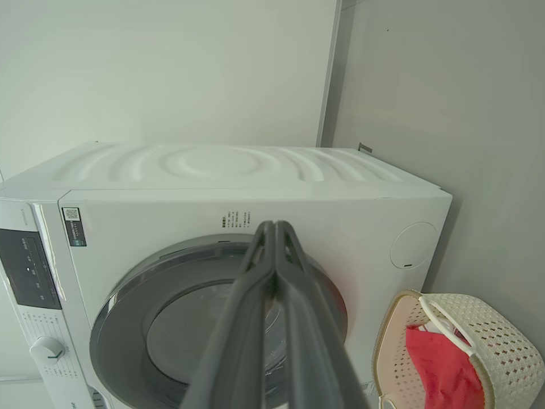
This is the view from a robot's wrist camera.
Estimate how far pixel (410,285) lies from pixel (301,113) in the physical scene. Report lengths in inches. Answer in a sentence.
My estimate is 27.3 in.
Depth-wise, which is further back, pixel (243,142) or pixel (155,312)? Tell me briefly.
Pixel (243,142), I'd say.
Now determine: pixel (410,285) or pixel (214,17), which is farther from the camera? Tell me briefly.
Pixel (214,17), I'd say.
